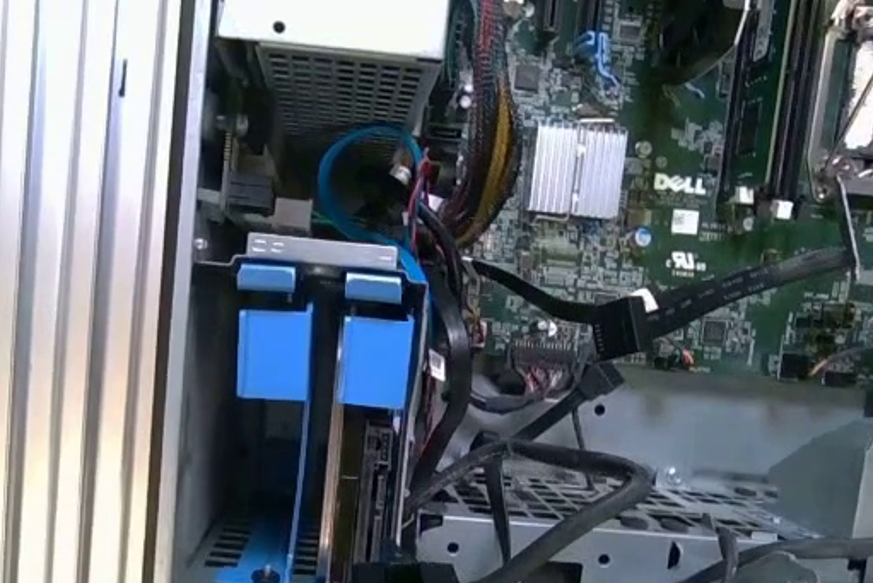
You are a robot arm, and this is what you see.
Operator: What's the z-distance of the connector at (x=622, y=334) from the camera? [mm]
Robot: 163
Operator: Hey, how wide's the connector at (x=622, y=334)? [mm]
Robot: 13
